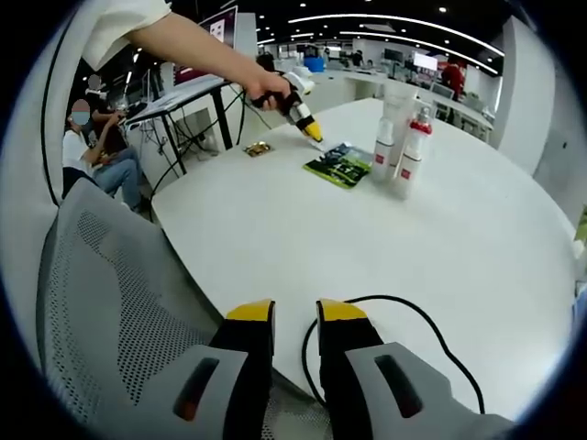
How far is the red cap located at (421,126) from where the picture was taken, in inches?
8.8 inches
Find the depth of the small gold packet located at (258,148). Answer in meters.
0.449 meters
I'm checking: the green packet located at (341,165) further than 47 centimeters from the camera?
no
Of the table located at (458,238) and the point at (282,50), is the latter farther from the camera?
yes
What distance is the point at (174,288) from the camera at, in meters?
0.203 meters
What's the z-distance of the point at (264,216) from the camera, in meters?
0.285 meters
